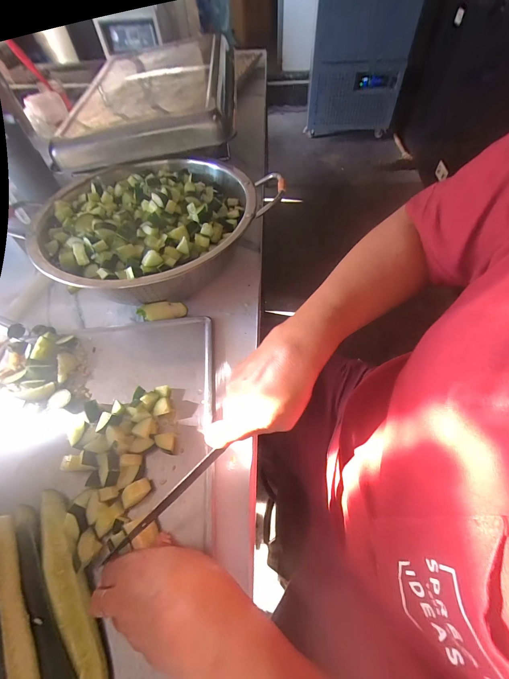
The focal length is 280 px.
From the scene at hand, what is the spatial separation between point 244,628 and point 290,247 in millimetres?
1475

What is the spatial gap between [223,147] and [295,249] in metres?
1.008

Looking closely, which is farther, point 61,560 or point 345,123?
point 345,123

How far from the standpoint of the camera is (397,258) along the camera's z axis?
0.870 ft

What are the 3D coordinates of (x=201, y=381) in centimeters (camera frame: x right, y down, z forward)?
(-7.3, 5.7, 38.8)

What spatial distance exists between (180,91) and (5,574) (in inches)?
31.49

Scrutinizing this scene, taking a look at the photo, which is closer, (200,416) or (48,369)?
(200,416)

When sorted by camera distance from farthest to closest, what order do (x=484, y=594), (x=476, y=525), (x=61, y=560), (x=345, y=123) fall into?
1. (x=345, y=123)
2. (x=61, y=560)
3. (x=476, y=525)
4. (x=484, y=594)

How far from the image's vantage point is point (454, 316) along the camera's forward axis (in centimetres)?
20.5

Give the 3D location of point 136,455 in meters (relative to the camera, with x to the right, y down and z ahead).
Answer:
(-0.137, 0.135, 0.328)

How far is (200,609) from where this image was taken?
0.645ft

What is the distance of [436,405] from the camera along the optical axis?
20.3 centimetres

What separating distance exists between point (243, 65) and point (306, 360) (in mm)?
1458

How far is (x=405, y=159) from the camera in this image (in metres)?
2.039

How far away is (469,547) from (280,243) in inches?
56.18

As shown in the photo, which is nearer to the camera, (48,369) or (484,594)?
(484,594)

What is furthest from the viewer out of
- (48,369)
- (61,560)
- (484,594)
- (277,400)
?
(48,369)

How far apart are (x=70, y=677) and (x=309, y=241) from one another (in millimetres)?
1584

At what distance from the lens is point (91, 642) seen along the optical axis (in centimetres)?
24.4

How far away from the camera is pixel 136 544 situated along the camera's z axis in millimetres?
258

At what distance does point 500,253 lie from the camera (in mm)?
207

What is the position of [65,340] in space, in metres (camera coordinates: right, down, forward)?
(-0.287, 0.002, 0.429)

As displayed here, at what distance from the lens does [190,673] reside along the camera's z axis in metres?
0.176
